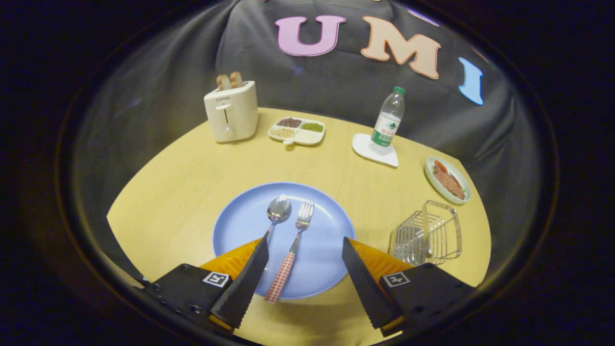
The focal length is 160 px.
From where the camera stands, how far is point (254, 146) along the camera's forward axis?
1.282 feet

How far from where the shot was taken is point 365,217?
0.886 ft

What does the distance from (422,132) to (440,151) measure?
0.500 ft

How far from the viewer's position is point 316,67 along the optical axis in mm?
465

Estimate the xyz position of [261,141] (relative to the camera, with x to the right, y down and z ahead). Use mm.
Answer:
(-137, -121, 409)

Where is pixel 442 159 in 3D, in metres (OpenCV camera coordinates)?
(0.457, -0.078, 0.400)

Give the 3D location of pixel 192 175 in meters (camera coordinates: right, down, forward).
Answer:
(-0.284, -0.011, 0.299)

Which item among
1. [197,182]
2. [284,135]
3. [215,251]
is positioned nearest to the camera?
[215,251]

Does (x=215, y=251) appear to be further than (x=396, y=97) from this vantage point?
No

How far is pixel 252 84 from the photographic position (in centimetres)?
36.2

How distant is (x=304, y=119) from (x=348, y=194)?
0.343 meters

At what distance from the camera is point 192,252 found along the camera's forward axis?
178 mm

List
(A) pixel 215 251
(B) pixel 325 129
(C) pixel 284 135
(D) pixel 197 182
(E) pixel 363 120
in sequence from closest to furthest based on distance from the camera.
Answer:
(A) pixel 215 251 → (D) pixel 197 182 → (C) pixel 284 135 → (B) pixel 325 129 → (E) pixel 363 120

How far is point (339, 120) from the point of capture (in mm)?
561

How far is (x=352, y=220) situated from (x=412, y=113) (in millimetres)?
563

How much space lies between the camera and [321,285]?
0.509 feet

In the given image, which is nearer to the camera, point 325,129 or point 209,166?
point 209,166

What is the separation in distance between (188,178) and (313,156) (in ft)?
1.035

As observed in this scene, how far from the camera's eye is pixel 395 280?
59mm

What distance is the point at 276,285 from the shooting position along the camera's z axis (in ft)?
0.480

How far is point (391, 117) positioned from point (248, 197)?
385 mm

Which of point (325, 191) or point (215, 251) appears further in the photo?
point (325, 191)

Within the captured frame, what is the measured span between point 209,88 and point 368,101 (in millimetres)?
826
